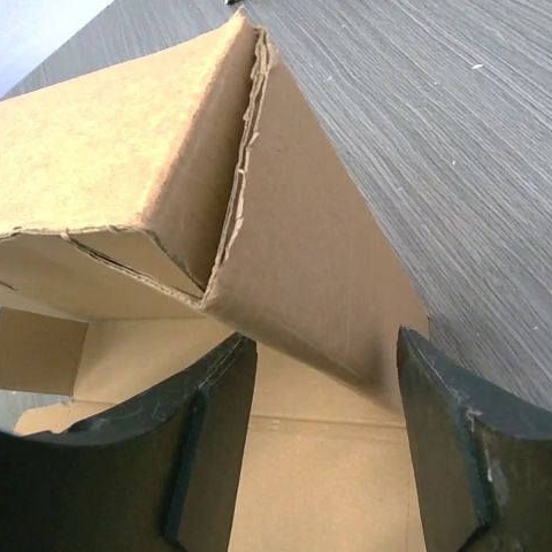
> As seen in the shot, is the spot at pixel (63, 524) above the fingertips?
No.
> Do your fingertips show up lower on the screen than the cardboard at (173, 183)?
Yes.
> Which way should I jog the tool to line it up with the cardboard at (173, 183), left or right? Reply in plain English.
Left, as far as I can tell.
